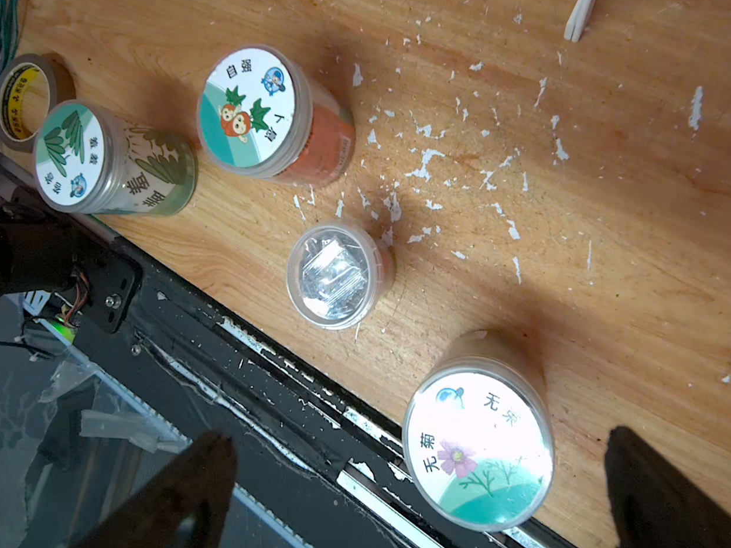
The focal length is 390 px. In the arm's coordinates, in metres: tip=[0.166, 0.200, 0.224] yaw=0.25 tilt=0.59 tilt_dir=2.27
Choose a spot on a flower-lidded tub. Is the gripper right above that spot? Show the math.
Flower-lidded tub: pixel (476, 419)
Where the gripper would land: (494, 315)
Gap right in the image ≈ -0.002 m
Gap up in the image ≈ -0.041 m
Image right, in the arm's axes = (cos(yaw), sin(yaw)) = (cos(0.25), sin(0.25)) = (0.969, 0.247)
Image up, in the arm's axes = (-sin(yaw), cos(yaw)) = (-0.247, 0.969)
Move = gap right * image right + gap up * image up = -0.002 * (0.969, 0.247) + (-0.041) * (-0.247, 0.969) = (0.008, -0.040) m
Goal = tip + move = (0.166, 0.200) + (0.008, -0.040) = (0.174, 0.160) m
Distance to move = sqrt(0.008^2 + (-0.040)^2) = 0.041 m
Lined up (within 0.02 m)? 0.041 >= 0.02, so no
